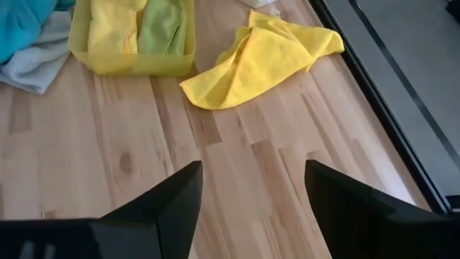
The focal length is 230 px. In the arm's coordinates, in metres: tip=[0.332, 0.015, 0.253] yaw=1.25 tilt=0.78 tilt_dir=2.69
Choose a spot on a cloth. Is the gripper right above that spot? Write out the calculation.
Cloth: pixel (277, 47)
Going straight down, the gripper lands at: (215, 213)
Offset right in the picture: about 0.100 m
Offset up in the picture: about 0.288 m
Picture right, in the arm's axes = (cos(yaw), sin(yaw)) = (cos(1.25), sin(1.25)) = (0.315, 0.949)
Picture up, in the arm's axes = (-sin(yaw), cos(yaw)) = (-0.949, 0.315)
Move = offset right * picture right + offset up * picture up = 0.100 * (0.315, 0.949) + 0.288 * (-0.949, 0.315) = (-0.242, 0.186) m
New position = tip + move = (0.332, 0.015) + (-0.242, 0.186) = (0.090, 0.201) m
Length of the move = sqrt((-0.242)^2 + 0.186^2) = 0.305 m
Lined up (within 0.02 m)? 0.305 >= 0.02, so no
